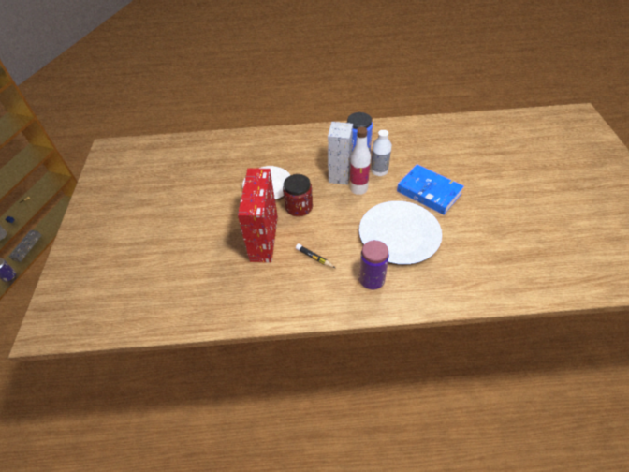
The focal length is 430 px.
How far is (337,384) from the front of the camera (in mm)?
1841

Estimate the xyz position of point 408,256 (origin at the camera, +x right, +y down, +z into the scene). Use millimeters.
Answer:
(268, 57, 1226)

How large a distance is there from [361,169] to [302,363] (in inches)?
38.68

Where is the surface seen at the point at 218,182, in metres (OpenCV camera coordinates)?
(-0.322, -0.182, 1.460)

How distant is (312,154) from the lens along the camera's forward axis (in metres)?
1.530

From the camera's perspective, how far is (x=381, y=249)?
1086 mm

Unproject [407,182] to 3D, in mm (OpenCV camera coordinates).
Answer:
(298, -172, 1380)

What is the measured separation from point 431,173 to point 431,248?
0.298 m

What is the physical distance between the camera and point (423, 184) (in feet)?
4.492

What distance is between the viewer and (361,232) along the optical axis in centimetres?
126.9

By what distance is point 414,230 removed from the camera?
1290 mm

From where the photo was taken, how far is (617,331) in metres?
1.941

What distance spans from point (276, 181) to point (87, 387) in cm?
126.8

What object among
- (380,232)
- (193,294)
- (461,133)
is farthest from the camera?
(461,133)

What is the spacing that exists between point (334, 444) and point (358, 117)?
1.235 metres

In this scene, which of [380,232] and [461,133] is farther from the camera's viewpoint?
[461,133]

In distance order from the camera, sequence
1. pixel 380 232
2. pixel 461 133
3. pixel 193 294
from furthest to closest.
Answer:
pixel 461 133 > pixel 380 232 > pixel 193 294

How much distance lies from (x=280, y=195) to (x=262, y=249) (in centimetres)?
26.2

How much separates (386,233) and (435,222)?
151 millimetres

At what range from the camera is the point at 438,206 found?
132.1 centimetres

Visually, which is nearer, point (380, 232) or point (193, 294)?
point (193, 294)

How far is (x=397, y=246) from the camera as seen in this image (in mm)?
1255
